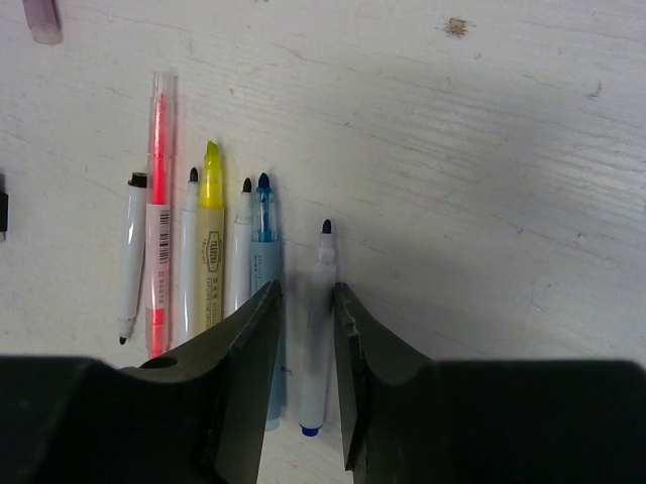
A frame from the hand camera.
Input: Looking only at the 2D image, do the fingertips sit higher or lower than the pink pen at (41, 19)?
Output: Lower
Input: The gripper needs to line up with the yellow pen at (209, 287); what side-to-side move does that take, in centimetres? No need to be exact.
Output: Left by 4 cm
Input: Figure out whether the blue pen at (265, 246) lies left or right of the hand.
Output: Left
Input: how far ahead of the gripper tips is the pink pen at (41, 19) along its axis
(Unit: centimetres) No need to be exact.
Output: 11 cm
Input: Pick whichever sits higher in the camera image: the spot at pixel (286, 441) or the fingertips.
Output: The fingertips
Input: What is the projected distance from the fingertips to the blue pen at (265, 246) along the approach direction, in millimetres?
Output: 15 mm
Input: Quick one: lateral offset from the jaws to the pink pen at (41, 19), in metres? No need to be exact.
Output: Left by 0.12 m
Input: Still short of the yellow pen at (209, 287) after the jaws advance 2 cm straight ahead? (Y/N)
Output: N
